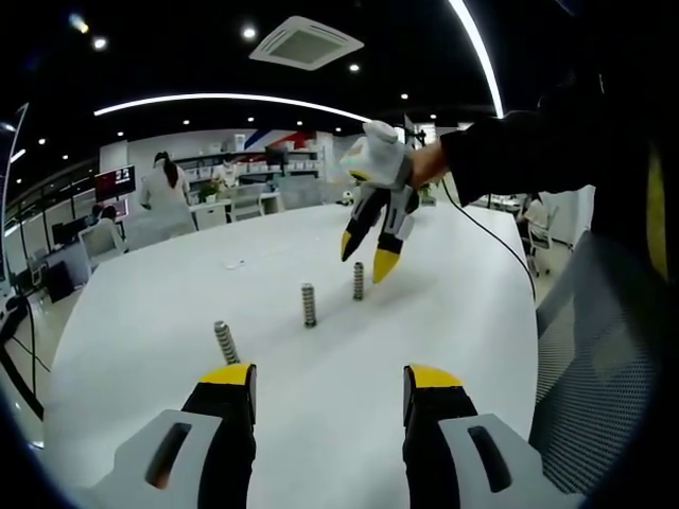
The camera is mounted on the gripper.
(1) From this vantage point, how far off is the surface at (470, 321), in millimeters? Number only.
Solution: 263
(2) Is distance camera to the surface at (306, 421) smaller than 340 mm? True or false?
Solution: true
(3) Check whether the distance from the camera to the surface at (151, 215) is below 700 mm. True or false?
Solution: false
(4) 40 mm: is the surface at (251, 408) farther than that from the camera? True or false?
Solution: true
